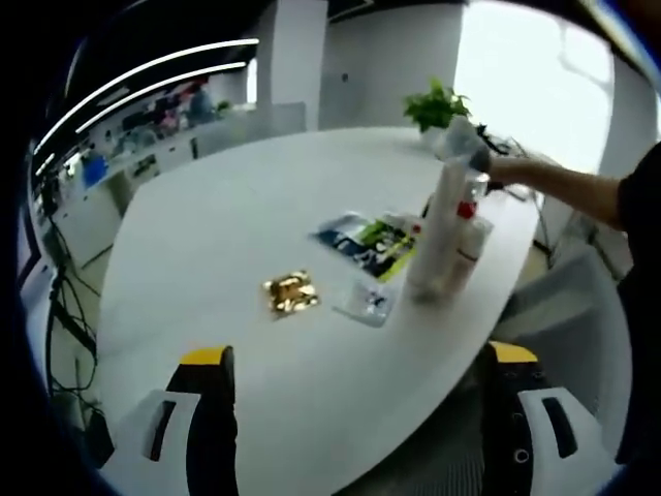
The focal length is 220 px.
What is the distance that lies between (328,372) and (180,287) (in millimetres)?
256

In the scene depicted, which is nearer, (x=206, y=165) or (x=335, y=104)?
(x=206, y=165)

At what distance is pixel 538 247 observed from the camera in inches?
62.97

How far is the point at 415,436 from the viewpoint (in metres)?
0.155

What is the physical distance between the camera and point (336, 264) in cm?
32.0

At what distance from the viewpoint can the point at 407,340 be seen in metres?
0.234

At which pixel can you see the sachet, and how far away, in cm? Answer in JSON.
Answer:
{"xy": [367, 238], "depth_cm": 36.5}

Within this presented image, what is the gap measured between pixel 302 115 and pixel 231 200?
5.800 ft

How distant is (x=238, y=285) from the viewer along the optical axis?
275mm

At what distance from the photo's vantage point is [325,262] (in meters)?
0.320

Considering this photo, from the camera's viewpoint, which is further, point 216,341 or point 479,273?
point 479,273

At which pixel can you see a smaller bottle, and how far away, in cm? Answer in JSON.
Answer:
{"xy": [467, 243], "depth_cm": 21.9}

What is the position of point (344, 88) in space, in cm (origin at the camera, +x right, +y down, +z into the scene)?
(-10.7, -234.3, 245.1)

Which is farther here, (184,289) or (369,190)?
(369,190)

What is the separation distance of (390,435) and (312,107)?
10.047 feet

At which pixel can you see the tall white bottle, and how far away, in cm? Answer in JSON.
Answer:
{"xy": [439, 233], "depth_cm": 20.3}

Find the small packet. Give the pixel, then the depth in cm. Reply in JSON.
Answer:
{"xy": [364, 303], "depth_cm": 27.0}

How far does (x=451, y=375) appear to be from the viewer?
7.84 inches

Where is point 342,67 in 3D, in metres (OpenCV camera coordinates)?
(-0.137, -2.635, 2.264)

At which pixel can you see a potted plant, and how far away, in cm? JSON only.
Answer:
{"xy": [434, 106], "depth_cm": 79.6}

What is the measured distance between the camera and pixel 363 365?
210mm

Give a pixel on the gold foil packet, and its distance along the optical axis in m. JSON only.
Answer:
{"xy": [290, 293], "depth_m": 0.274}

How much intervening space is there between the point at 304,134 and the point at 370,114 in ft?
6.463
